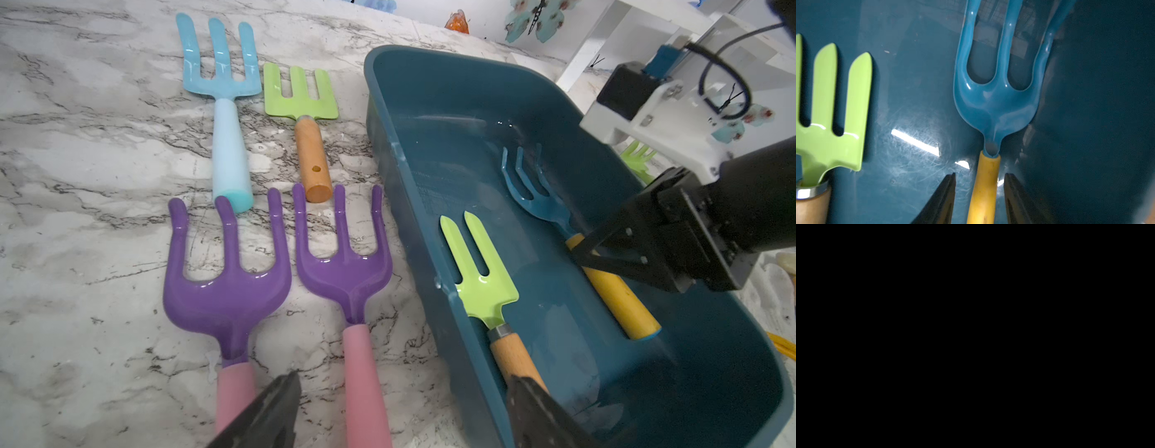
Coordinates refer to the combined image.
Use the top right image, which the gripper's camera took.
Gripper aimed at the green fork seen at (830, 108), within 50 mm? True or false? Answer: false
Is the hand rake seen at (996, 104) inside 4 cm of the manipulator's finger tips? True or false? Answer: false
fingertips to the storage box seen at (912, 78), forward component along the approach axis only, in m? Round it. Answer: 0.04 m or so.
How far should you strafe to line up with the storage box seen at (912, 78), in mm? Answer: Just about 51 mm to the left.
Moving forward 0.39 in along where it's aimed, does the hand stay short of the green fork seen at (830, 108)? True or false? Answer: true
